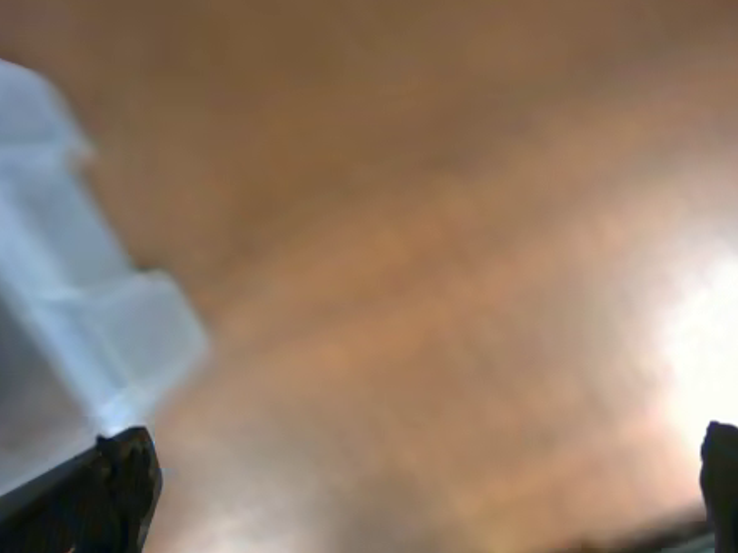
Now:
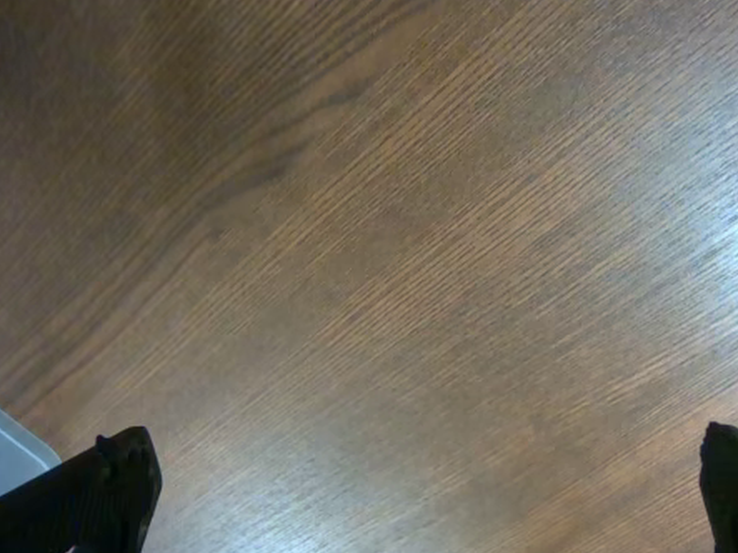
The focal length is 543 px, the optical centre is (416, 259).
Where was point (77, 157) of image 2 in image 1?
[311, 101]
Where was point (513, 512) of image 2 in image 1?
[539, 434]
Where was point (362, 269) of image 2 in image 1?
[487, 225]
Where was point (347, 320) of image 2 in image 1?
[464, 260]
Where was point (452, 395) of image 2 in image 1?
[521, 331]
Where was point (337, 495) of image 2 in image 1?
[411, 397]
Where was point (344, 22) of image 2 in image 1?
[526, 60]
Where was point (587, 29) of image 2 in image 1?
[674, 103]
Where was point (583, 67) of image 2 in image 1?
[666, 125]
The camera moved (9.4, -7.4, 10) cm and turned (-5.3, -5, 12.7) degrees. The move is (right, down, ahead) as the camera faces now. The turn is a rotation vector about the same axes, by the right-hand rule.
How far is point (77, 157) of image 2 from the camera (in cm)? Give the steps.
Match in image 1: (311, 101)
Lens distortion: small
With the camera's turn undone = (311, 101) rotated by (5.3, 5, -12.7) degrees = (319, 71)
Parallax in x = 319 − 77 = 242 px
Pixels from centre = 319 − 416 = -97 px
Depth = (focal length × move right − pixels from centre × move ahead) / parallax = (543 × 9.4 − (-97) × 10) / 242 = (5104.2 − (-970)) / 242 = 6074.2 / 242 = 25.1 cm
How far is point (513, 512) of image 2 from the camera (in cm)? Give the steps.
Match in image 1: (539, 434)
Lens distortion: small
With the camera's turn undone = (539, 434) rotated by (5.3, 5, -12.7) degrees = (617, 348)
Parallax in y = 348 − 512 = -164 px
Pixels from centre = 348 − 259 = 89 px
Depth = (focal length × move down − pixels from centre × move ahead) / parallax = (543 × (-7.4) − 89 × 10) / (-164) = (-4018.2 − 890) / (-164) = -4908.2 / (-164) = 29.9 cm
